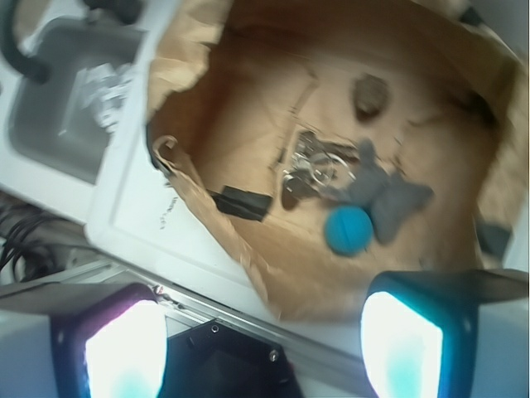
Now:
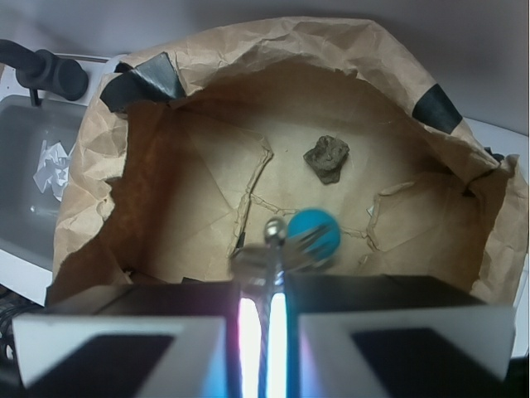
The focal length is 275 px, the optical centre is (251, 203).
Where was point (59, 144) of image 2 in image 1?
[104, 66]
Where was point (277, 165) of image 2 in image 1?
[321, 92]
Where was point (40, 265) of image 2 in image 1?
[72, 178]
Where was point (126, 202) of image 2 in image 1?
[178, 110]
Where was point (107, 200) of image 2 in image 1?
[198, 63]
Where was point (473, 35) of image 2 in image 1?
out of view
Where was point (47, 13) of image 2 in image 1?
out of view
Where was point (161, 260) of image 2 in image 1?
[203, 170]
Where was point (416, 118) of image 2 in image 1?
[461, 21]
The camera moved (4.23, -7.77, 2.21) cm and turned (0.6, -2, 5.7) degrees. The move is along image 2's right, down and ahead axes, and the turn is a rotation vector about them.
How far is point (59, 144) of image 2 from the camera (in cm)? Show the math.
Match in image 1: (104, 66)
Lens distortion: too large to triangulate
Depth ≈ 30.1 cm
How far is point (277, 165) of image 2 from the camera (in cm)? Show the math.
Match in image 1: (321, 92)
Lens distortion: small
Corrected for the turn = (321, 92) rotated by (-0.6, 2, -5.7) degrees = (320, 87)
Shift in y = 87 - 165 = -78 px
Pixels from centre = 87 - 203 = -116 px
Depth = (focal length · move down - pixels from centre · move ahead) / shift = (275 · (-7.77) - (-116) · 2.21) / (-78) = (-2136.75 - (-256.36)) / (-78) = -1880.39 / (-78) = 24.1 cm
